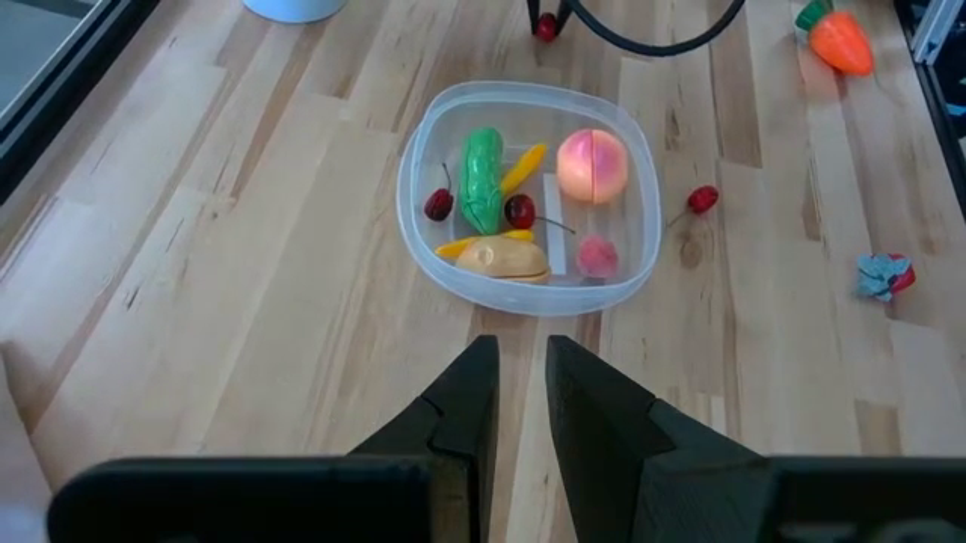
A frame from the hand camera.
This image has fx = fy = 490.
Teleop here, how wide is the orange ball so I can set the jaws?
approximately 49mm
How do the carrot seen at (836, 36) and the green pepper compare, which is closer to the camera?
the green pepper
